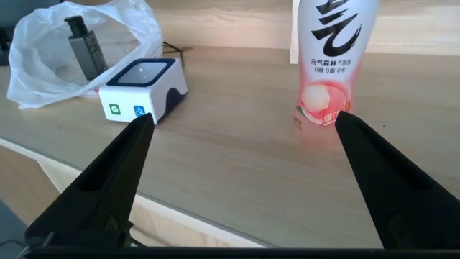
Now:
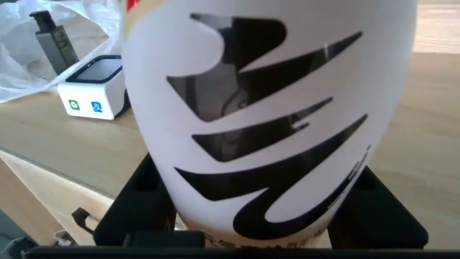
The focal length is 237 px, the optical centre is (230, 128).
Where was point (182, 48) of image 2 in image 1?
out of view
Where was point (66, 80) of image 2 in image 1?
[107, 84]
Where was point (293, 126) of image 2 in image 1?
out of view
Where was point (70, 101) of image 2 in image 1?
[110, 106]
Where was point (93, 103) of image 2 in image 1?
[135, 107]
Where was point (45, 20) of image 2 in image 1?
[78, 25]
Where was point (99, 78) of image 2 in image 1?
[142, 82]
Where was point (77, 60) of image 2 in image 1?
[106, 64]
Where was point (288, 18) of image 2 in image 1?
out of view
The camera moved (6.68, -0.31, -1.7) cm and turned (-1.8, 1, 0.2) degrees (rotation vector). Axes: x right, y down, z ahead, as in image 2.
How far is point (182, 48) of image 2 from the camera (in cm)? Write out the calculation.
Match in image 1: out of view, so can't triangulate
Estimated depth ≈ 4.7 cm
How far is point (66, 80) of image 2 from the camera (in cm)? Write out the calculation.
Match in image 1: (107, 84)
Lens distortion: small
Corrected for the turn = (107, 84) rotated by (1.8, -1, -0.2) degrees = (101, 76)
Parallax in x = 101 − 66 = 35 px
Pixels from centre = 101 − 230 = -129 px
Depth = (focal length × move right − pixels from centre × move ahead) / parallax = (237 × 6.68 − (-129) × (-1.7)) / 35 = (1583.16 − 219.3) / 35 = 1363.86 / 35 = 39.0 cm
